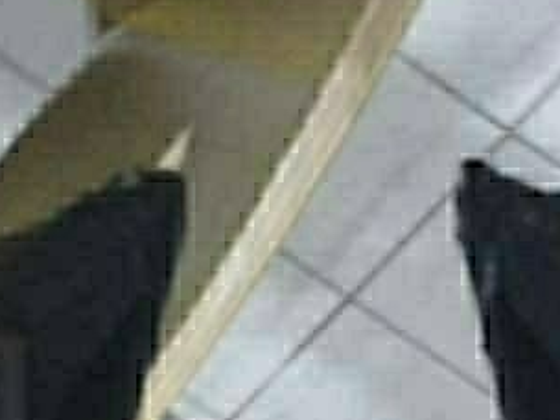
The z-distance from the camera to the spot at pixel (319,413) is 132 centimeters.
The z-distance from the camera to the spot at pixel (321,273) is 120 centimeters.
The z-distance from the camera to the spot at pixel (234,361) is 131 centimeters.
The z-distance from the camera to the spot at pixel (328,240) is 117 centimeters.
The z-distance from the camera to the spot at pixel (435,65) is 102 centimeters.
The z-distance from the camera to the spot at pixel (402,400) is 127 centimeters.
